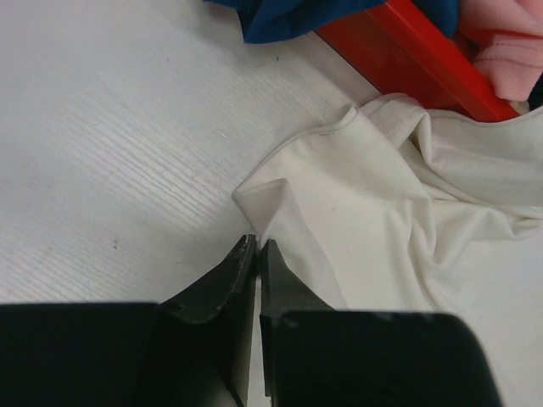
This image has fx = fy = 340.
Query: What's the distance from my viewpoint to the point at (x=285, y=96)? Tell me briefly.
Result: Approximately 0.231 m.
Query: How far off is the point at (x=195, y=145) from whoever took this picture? Tell me briefly.
Result: Roughly 0.211 m.
Query: When you look at this photo, can you tell me which of the two, the point at (x=343, y=300) or the point at (x=305, y=17), is positioned farther away from the camera that took it? Tell me briefly.
Result: It's the point at (x=343, y=300).
Query: Camera distance of the point at (x=276, y=300)? Tell me briefly.
Result: 0.080 m or so.
Query: Judging by depth only, is the point at (x=143, y=94) nearer to the viewer than the point at (x=335, y=52)?
Result: Yes
Query: What's the spatial distance between the point at (x=195, y=145) and the point at (x=285, y=96)? Tell me briefly.
Result: I'd say 0.072 m.
